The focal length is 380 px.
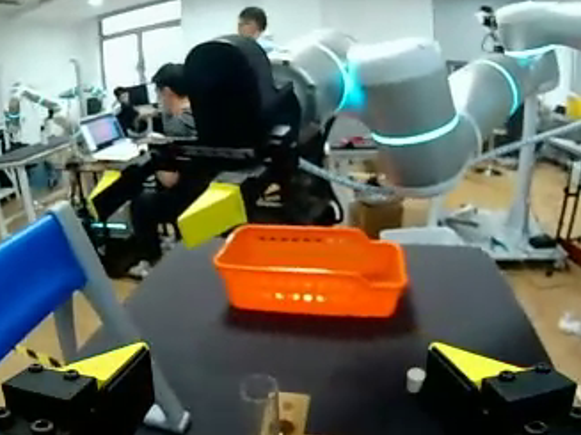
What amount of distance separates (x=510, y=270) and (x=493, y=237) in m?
0.277

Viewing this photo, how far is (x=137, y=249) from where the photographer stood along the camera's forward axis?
7.766ft

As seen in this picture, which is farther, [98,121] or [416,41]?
[98,121]

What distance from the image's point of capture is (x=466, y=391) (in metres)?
0.080

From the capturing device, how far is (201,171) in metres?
0.300

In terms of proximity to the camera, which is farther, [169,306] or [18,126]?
[18,126]

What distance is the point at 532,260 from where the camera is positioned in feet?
6.979

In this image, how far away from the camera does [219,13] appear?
193.55 inches

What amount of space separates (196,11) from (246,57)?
5726mm

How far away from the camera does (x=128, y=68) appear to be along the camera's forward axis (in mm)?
5561

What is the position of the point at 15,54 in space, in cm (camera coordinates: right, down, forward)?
(-379.6, -224.3, 381.0)

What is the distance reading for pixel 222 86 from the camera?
0.271 meters

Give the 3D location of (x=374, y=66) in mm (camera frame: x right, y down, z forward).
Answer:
(84, -152, 353)

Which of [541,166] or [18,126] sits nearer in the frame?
[18,126]

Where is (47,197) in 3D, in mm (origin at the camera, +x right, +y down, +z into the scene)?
(-2845, -219, 3755)

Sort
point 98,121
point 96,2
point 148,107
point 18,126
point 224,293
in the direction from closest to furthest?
point 224,293, point 98,121, point 18,126, point 96,2, point 148,107

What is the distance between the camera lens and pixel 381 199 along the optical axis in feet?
7.824

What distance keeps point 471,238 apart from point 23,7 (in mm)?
5577

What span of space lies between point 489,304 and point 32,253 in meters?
0.643

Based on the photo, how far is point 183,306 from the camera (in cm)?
61.0

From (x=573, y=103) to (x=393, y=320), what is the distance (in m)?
4.855

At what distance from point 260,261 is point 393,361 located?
32.8 cm

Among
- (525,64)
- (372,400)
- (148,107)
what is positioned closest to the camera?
(372,400)
